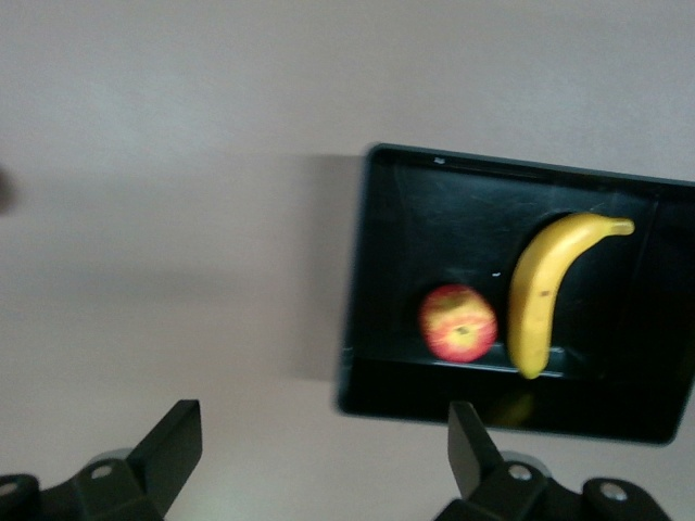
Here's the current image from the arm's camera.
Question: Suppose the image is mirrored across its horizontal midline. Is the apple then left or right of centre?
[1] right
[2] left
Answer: [1] right

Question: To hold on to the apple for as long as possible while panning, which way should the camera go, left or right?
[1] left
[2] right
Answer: [2] right

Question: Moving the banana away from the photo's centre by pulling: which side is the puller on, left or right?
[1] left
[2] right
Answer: [2] right

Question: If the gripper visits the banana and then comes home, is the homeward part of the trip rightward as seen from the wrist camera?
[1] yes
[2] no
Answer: [2] no

